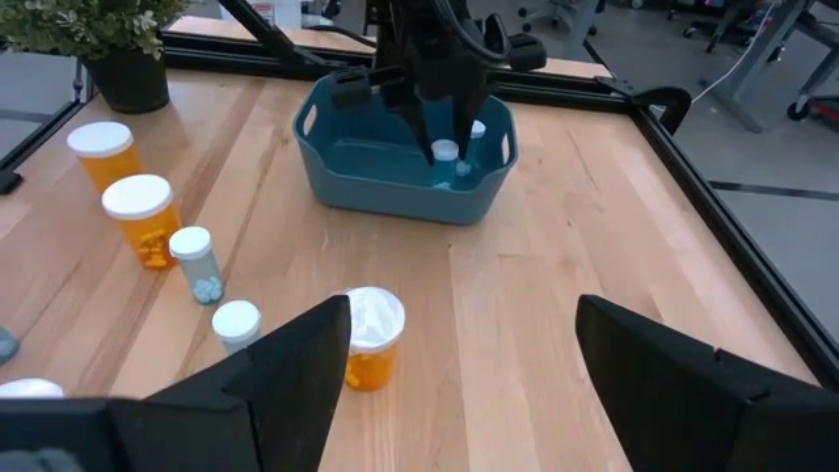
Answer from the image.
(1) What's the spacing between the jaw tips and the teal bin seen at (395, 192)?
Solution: 28.4 centimetres
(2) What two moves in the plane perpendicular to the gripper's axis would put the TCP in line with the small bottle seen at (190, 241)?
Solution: 17.0 centimetres left, 4.9 centimetres down
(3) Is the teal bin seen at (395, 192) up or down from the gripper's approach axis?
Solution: down
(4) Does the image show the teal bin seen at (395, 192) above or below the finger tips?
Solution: above
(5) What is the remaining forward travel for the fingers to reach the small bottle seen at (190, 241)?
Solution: 17.4 centimetres
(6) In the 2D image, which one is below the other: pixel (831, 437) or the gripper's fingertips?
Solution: pixel (831, 437)
